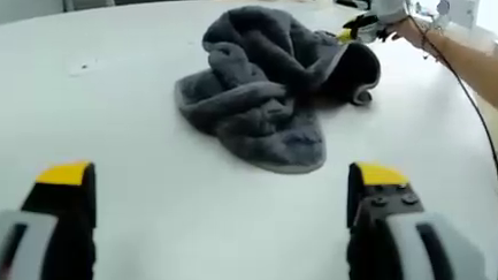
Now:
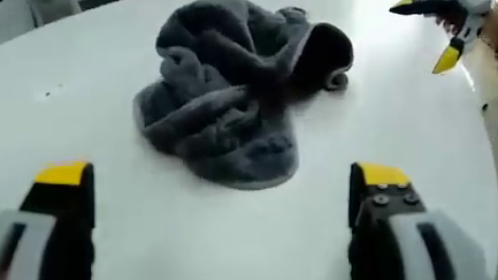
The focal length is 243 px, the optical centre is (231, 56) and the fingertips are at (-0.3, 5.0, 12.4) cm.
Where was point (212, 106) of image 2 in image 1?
[258, 93]
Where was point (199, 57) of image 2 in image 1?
[246, 53]
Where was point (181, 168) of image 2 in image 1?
[217, 147]
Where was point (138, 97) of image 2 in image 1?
[180, 82]
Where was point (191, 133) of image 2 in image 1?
[236, 113]
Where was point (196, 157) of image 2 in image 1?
[235, 136]
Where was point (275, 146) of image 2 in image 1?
[307, 139]
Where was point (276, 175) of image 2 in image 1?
[307, 163]
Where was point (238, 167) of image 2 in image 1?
[274, 151]
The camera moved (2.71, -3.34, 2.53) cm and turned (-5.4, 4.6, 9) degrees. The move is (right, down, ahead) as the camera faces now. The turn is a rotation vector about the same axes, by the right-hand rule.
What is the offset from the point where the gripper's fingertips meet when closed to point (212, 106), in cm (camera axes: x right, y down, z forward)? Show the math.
Same point in image 1: (258, 93)
Lens distortion: small
Corrected for the turn = (258, 93) rotated by (5.4, -4.6, -9) degrees = (242, 67)
Disparity in y = 67 − 106 = -39 px
Pixels from centre = 67 − 56 = 11 px
Depth = (focal length × move down − pixels from centre × move ahead) ÷ disparity = (243 × (-3.34) − 11 × 2.53) ÷ (-39) = (-811.62 − 27.83) ÷ (-39) = -839.45 ÷ (-39) = 21.5 cm
Right of the camera = (x − centre x) × depth ÷ focal length = (212 − 231) × 21.5 ÷ 243 = -1.7 cm
Down from the camera = (y − centre y) × depth ÷ focal length = (106 − 56) × 21.5 ÷ 243 = 4.4 cm
Offset = (right, down, depth) − fingertips = (-1.7, 4.4, 21.5) − (-0.3, 5.0, 12.4) = (-1.4, -0.6, 9.1) cm
Between the fingers? no
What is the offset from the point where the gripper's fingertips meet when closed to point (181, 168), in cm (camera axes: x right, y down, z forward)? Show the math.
Same point in image 1: (217, 147)
Lens distortion: too large to triangulate
Estimated depth ≈ 20.5 cm
Right of the camera ≈ -4.7 cm
Down from the camera ≈ 10.5 cm
Offset = (right, down, depth) − fingertips = (-4.7, 10.5, 20.5) − (-0.3, 5.0, 12.4) = (-4.4, 5.5, 8.1) cm
Between the fingers? no
